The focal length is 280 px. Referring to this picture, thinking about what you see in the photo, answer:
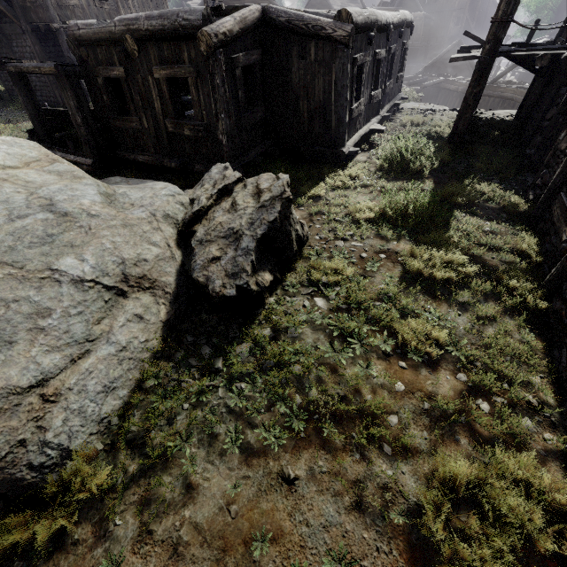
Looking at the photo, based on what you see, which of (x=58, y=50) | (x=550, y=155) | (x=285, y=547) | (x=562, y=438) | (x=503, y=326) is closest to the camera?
(x=285, y=547)

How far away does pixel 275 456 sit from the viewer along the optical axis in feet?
9.29

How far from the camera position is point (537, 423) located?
298 centimetres

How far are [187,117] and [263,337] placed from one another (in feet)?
22.2

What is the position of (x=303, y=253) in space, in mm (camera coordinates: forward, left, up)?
(5289, -372, 554)

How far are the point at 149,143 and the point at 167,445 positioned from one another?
8.35 meters

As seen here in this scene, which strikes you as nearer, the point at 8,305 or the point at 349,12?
the point at 8,305

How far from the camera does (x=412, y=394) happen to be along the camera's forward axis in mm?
3260

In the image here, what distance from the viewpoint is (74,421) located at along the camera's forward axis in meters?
2.81

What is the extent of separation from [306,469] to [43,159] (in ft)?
19.4

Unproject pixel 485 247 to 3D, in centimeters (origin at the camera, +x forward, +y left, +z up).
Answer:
(532, -380, 67)

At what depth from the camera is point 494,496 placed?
2.39 m

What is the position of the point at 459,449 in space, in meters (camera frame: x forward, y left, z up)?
(2.82, -1.75, -1.65)

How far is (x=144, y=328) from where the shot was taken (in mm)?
3742

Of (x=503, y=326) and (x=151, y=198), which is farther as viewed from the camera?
(x=151, y=198)

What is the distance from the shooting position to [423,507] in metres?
2.50

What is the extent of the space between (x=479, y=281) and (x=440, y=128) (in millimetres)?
9296

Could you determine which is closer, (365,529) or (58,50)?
(365,529)

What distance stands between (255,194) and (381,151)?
231 inches

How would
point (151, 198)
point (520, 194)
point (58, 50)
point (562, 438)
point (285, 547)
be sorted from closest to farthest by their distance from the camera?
point (285, 547) < point (562, 438) < point (151, 198) < point (520, 194) < point (58, 50)

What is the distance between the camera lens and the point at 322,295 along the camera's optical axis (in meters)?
4.53

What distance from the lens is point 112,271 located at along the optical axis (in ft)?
12.1

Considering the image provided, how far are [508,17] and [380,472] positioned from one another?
11.2 meters
